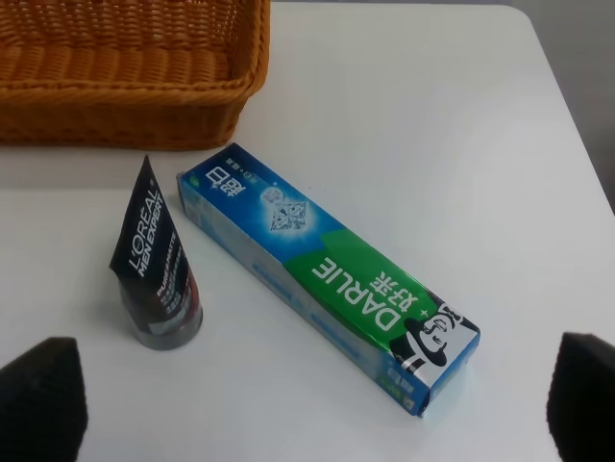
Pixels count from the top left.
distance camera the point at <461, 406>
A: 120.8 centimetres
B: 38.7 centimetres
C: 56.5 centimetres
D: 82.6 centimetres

B: 38.7 centimetres

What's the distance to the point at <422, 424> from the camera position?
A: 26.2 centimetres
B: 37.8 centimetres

B: 37.8 centimetres

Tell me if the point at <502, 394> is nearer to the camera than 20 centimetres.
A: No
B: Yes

A: No

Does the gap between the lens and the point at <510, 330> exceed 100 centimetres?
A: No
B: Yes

A: No

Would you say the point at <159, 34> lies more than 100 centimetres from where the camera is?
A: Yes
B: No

B: No

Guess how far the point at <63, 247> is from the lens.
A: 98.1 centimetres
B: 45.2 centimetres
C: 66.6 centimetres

B: 45.2 centimetres

